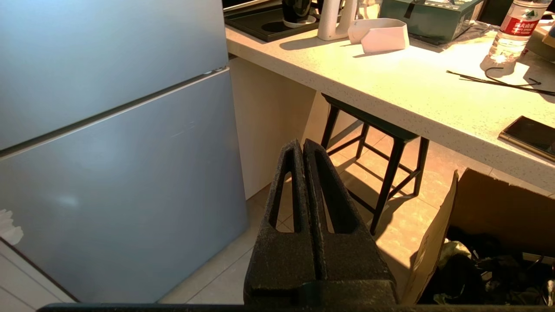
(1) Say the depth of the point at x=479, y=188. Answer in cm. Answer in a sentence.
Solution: The camera is separated from the point at x=479, y=188 by 102.1 cm.
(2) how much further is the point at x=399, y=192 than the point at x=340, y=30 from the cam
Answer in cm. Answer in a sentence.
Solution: Compared with the point at x=340, y=30, the point at x=399, y=192 is farther from the lens by 67.0 cm.
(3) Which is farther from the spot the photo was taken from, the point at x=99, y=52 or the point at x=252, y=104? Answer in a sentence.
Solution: For the point at x=99, y=52 versus the point at x=252, y=104, the deeper object is the point at x=252, y=104.
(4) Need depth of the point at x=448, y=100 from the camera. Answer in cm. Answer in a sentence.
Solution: Seen from the camera, the point at x=448, y=100 lies at a depth of 52.7 cm.
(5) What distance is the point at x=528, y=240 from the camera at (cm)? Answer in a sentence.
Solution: Along the camera's viewing axis, the point at x=528, y=240 is 104.8 cm out.
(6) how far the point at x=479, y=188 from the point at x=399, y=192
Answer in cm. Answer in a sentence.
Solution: From the point at x=479, y=188 to the point at x=399, y=192 it is 42.3 cm.
